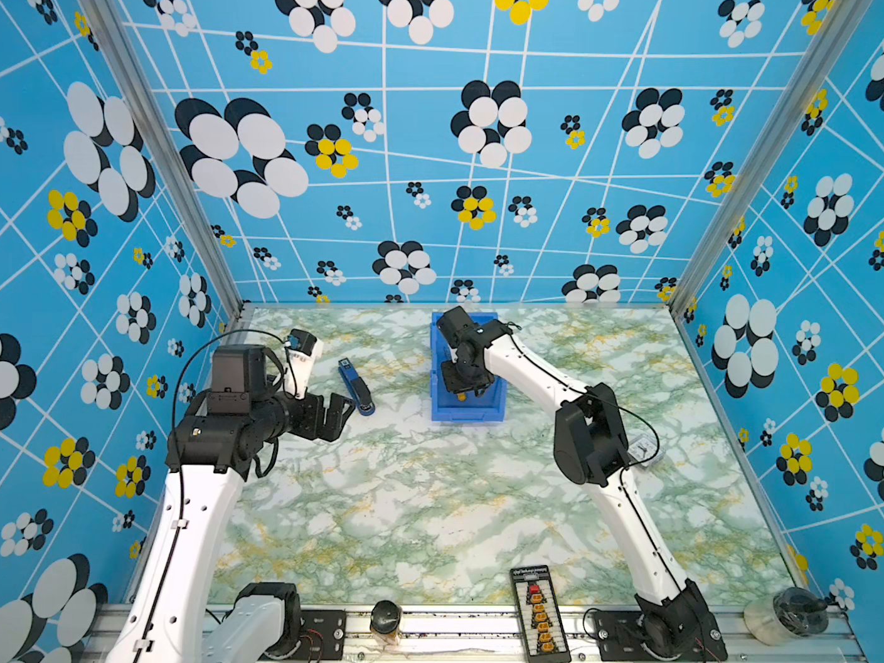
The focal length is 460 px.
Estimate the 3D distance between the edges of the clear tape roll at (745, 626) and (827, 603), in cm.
14.1
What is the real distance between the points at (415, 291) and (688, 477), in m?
0.754
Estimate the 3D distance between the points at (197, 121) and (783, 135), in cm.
111.5
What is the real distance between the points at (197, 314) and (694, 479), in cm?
114.6
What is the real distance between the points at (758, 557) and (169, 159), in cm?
134.1
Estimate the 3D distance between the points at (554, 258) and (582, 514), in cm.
60.3
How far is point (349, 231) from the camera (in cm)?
109.0
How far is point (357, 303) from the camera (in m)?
1.239
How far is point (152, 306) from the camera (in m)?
0.918
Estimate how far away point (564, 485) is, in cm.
91.8
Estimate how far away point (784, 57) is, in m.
0.801
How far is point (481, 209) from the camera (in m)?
1.058
